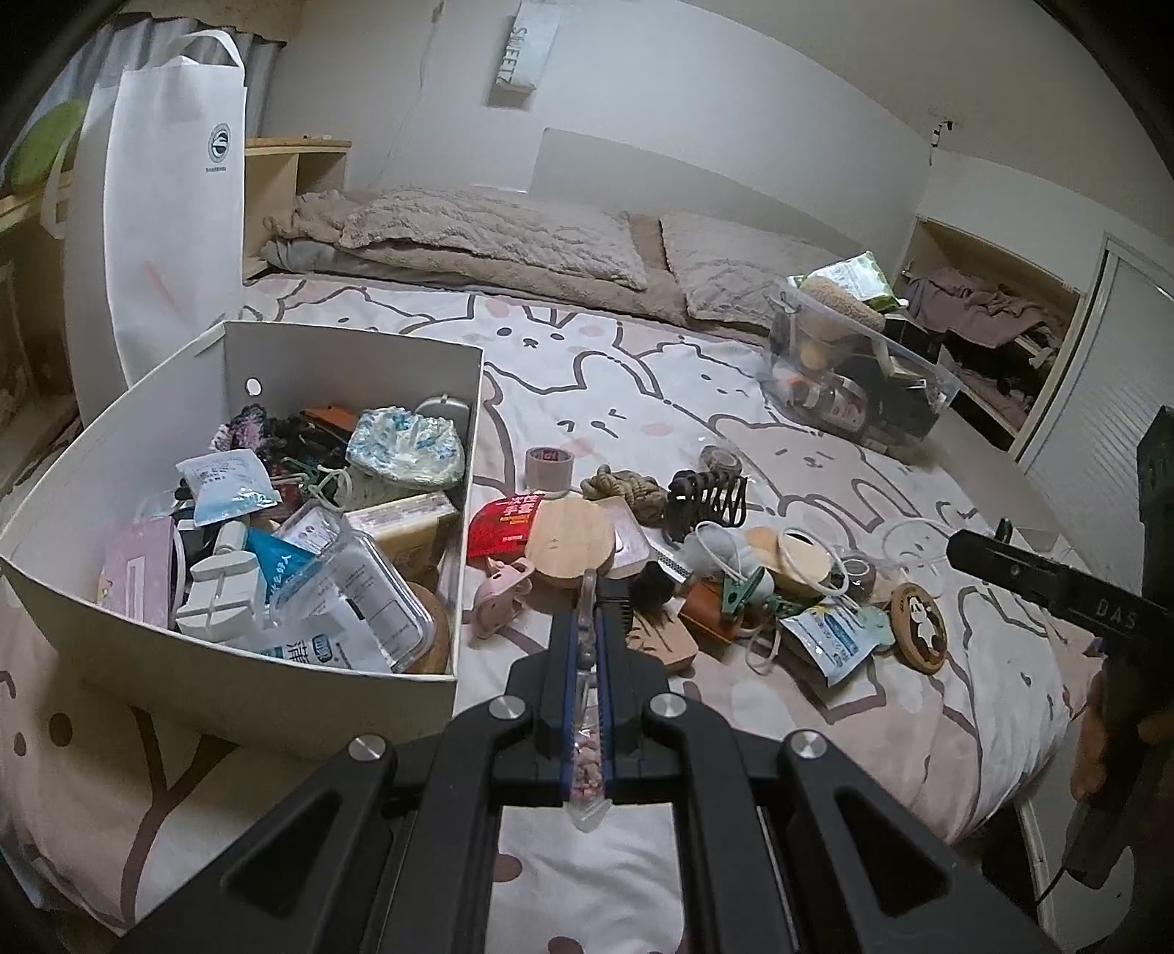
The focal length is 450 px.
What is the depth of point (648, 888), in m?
0.166
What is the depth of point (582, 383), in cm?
59.9
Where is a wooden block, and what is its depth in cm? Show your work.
Position in the image: (572, 534)
Edges: (530, 529), (610, 556)
Size in pixels = √((610 − 530)² + (556 − 529)²) = 84 px
Physical size ≈ 6.1 cm
Depth = focal length × physical size ÷ size in pixels = 450 × 6.1 ÷ 84 = 32.7 cm
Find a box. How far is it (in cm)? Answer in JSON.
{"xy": [250, 700], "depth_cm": 12.9}
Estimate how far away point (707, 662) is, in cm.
29.7
